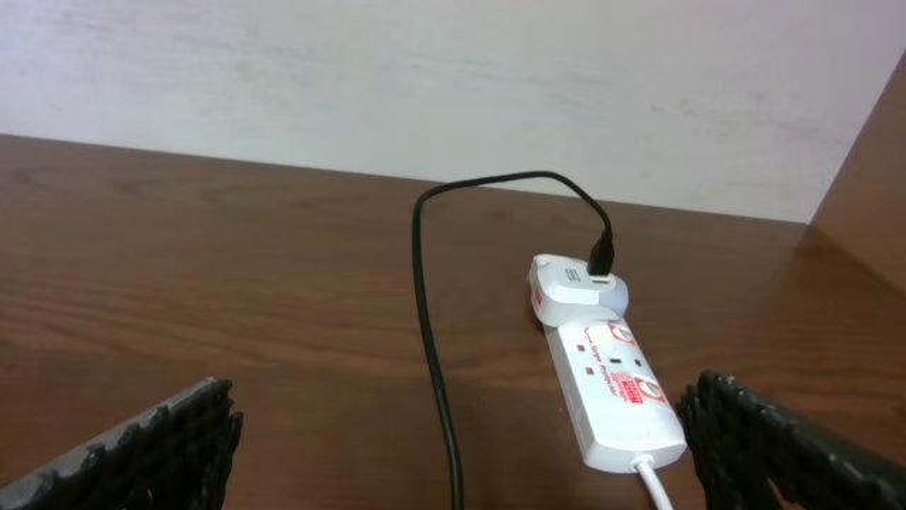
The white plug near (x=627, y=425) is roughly 62 millimetres across.
